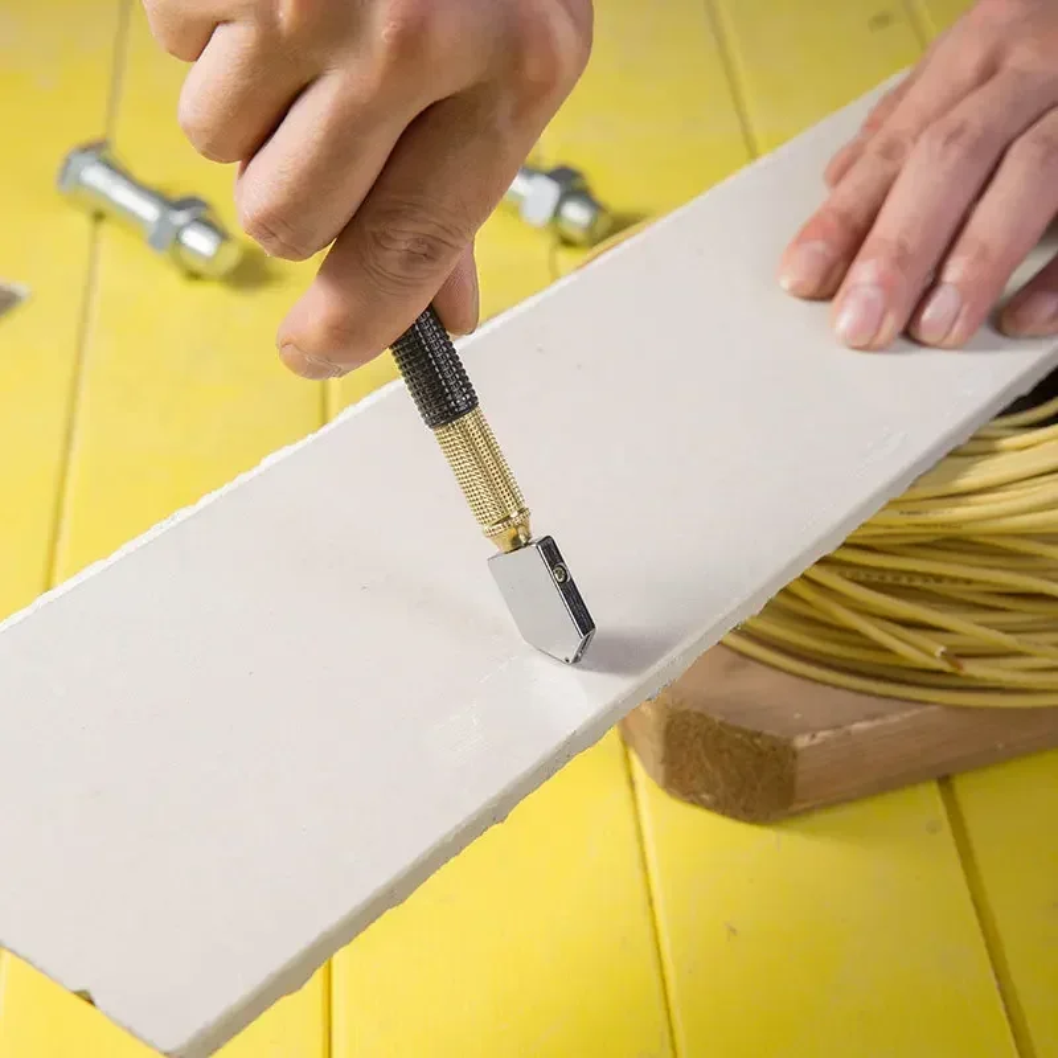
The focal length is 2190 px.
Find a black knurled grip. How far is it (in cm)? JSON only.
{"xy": [434, 372], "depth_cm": 42.5}
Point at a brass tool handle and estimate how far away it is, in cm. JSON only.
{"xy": [462, 431], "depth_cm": 43.2}
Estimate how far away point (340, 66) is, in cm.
37.1
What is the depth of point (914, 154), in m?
0.570
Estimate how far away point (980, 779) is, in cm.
60.5
